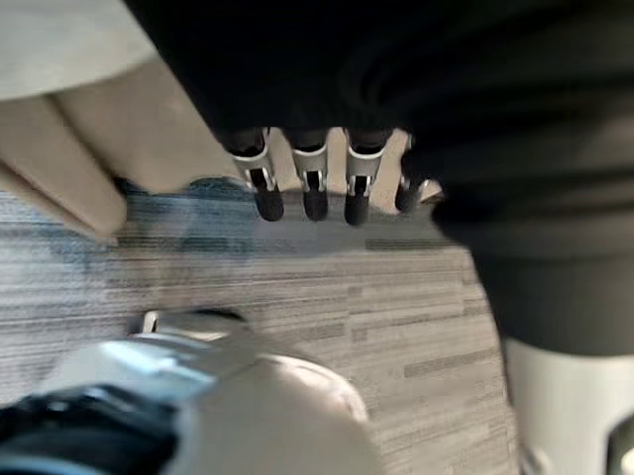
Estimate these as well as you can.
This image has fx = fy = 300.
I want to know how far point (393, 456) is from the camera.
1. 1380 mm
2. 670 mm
2
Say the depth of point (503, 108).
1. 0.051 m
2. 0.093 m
1
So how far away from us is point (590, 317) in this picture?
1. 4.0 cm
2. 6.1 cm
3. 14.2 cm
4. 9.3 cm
2
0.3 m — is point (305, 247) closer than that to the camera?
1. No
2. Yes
1
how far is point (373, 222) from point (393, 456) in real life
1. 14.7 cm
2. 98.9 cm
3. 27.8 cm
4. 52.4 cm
4
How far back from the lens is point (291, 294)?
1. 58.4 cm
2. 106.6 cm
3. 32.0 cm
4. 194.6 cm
1
